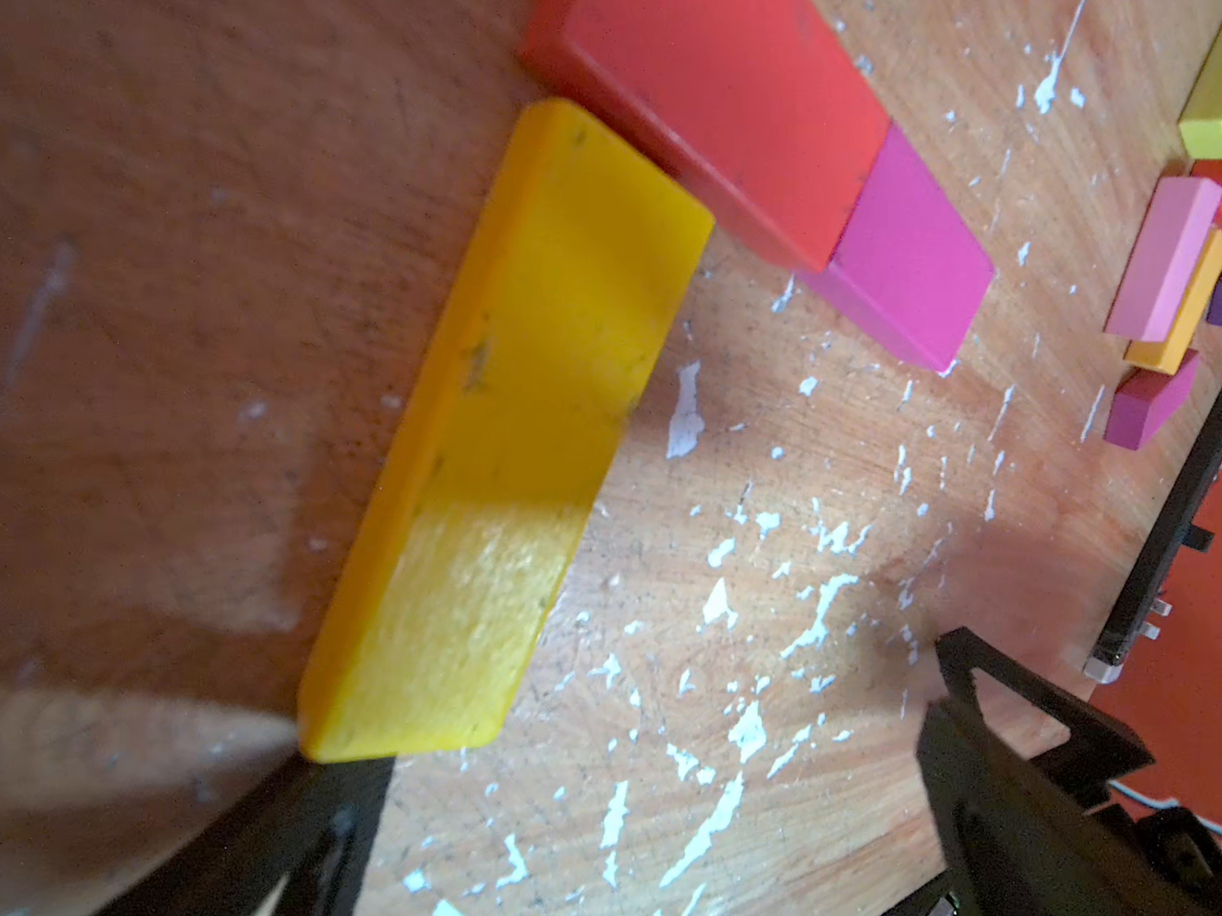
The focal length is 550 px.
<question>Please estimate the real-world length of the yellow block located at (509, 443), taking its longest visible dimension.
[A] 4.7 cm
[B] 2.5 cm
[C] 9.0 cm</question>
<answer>[C] 9.0 cm</answer>
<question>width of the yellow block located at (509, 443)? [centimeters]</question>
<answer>3.0 cm</answer>
